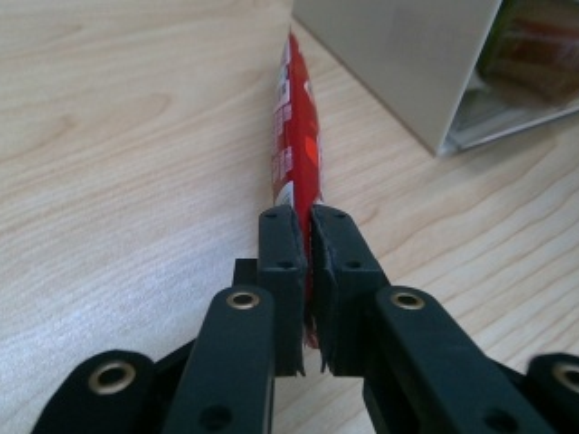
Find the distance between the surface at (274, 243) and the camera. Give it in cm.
About 8.5 cm.
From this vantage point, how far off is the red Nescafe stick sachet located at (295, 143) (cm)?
Estimated at 12.5 cm.
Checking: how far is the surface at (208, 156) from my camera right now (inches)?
Its depth is about 6.3 in.
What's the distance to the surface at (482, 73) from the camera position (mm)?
I'd estimate 169 mm.
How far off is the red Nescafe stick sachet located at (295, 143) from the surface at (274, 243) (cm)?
Straight line: 5.0 cm.
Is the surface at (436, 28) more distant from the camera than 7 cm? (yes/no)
yes
